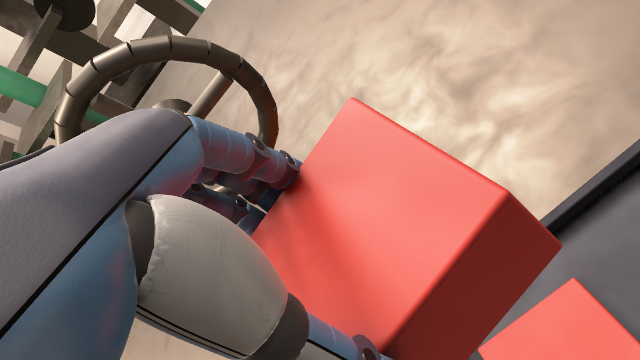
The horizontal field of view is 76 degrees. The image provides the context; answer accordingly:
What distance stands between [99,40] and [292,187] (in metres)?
2.35

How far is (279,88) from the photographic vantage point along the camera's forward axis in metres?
0.66

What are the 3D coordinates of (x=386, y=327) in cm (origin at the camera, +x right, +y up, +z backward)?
(2.0, -4.3, -12.1)

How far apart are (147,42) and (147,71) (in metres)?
3.51

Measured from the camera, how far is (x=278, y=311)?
89mm

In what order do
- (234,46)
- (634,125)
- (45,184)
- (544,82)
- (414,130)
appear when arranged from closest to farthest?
(45,184) < (634,125) < (544,82) < (414,130) < (234,46)

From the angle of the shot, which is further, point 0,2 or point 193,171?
point 0,2

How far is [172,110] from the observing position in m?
0.12

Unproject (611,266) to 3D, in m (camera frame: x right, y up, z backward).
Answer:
(0.189, -0.056, -0.268)

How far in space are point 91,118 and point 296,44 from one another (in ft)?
8.54

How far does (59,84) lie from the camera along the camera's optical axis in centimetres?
238.8

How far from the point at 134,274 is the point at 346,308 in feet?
0.26

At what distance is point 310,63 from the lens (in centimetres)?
62.4

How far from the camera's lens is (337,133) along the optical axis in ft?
0.54

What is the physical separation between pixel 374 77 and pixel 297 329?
18.26 inches

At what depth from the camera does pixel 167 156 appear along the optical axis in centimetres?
9.5

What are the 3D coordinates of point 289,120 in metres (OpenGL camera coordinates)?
(-0.045, 0.088, -0.610)

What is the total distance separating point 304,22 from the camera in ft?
2.22

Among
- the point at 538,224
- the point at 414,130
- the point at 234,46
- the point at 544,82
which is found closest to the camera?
the point at 538,224

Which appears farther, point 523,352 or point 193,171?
point 523,352

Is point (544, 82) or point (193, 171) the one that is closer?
point (193, 171)

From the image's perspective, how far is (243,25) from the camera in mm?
824

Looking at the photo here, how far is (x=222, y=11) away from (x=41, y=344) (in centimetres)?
97.0
